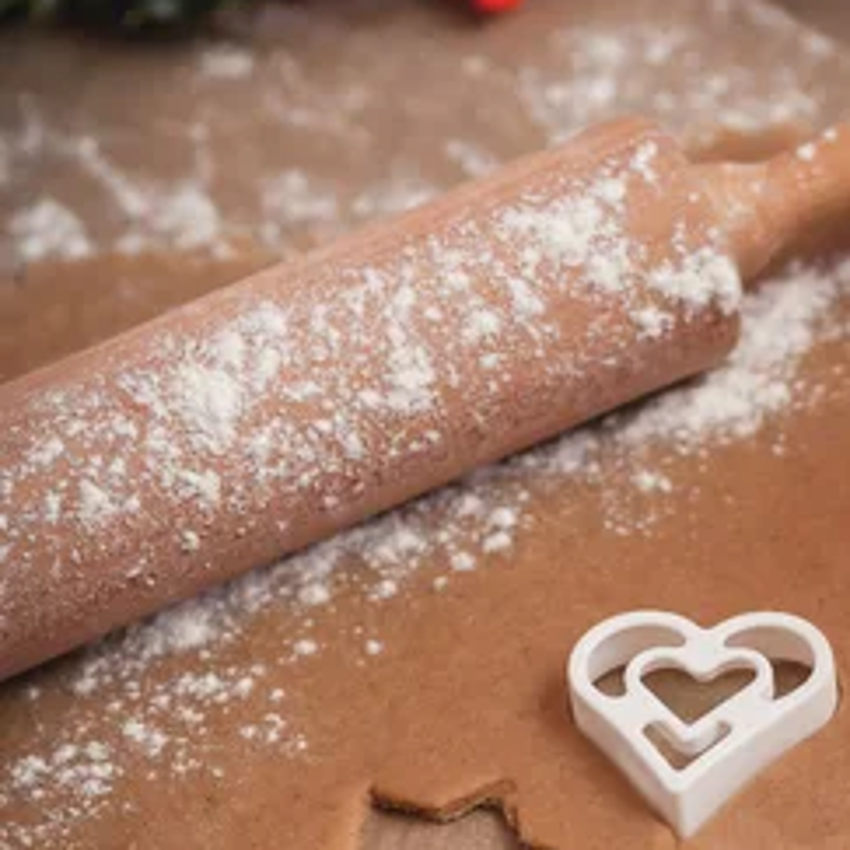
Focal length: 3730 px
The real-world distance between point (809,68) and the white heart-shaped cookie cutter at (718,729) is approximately 235 mm.
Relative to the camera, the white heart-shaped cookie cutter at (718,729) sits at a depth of 786 mm.
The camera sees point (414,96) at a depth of 960 mm.
